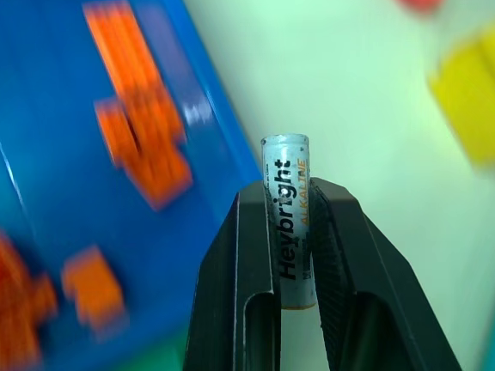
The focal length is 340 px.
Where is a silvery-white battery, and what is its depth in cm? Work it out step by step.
Pixel: (289, 216)
Endpoints: (284, 135), (293, 309)
Span in the image = √((293 - 284)² + (309 - 135)²) = 174 px
Real span ≈ 4.4 cm
Distance from the camera = focal length × real span / span in the image = 340 × 4.4 / 174 = 8.6 cm
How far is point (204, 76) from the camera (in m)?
0.181
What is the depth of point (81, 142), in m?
0.202
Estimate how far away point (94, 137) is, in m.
0.205
